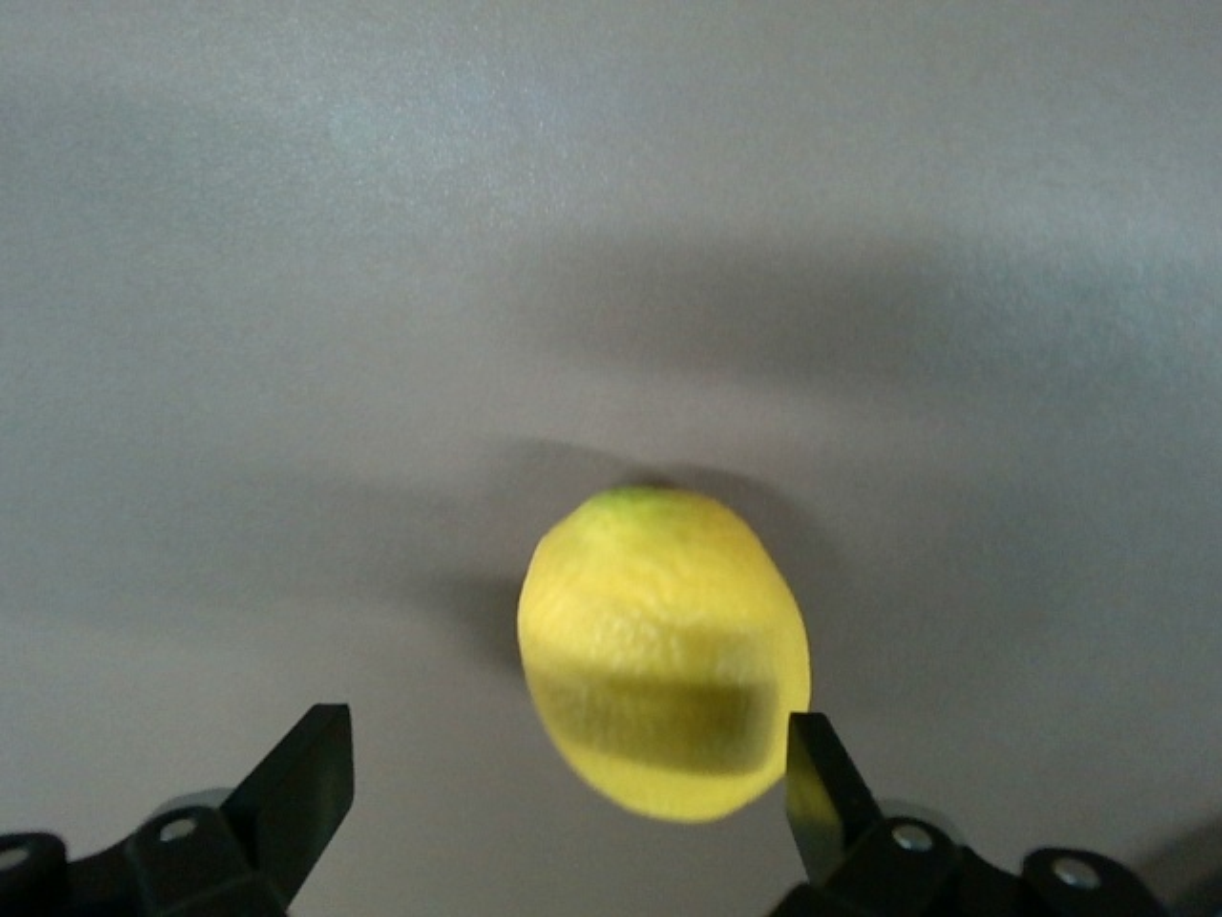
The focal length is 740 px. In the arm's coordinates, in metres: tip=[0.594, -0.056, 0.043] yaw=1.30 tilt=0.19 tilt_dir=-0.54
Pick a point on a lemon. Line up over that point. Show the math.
Lemon: pixel (663, 650)
Going straight down, the gripper lands at: (570, 746)
Error right in the picture ≈ 0.021 m
Error up in the picture ≈ 0.031 m
Picture right, in the arm's axes = (cos(yaw), sin(yaw)) = (cos(1.30), sin(1.30)) = (0.267, 0.964)
Picture up, in the arm's axes = (-sin(yaw), cos(yaw)) = (-0.964, 0.267)
Move = error right * picture right + error up * picture up = 0.021 * (0.267, 0.964) + 0.031 * (-0.964, 0.267) = (-0.024, 0.029) m
New position = tip + move = (0.594, -0.056) + (-0.024, 0.029) = (0.570, -0.027) m
Length of the move = sqrt((-0.024)^2 + 0.029^2) = 0.038 m
Lined up to begin with (within 0.02 m)? 0.038 >= 0.02, so no
